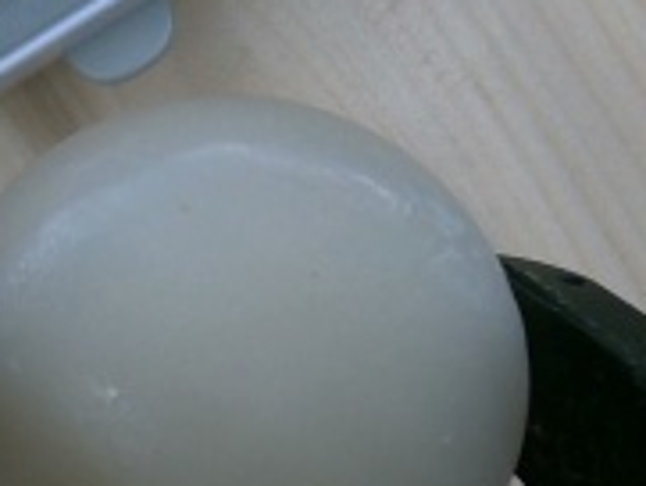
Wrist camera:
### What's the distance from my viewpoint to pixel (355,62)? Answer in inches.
~7.1 inches

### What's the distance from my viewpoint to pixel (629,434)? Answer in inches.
~3.2 inches

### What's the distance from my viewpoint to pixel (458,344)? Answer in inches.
~3.4 inches

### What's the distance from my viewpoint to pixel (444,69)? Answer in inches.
~7.3 inches

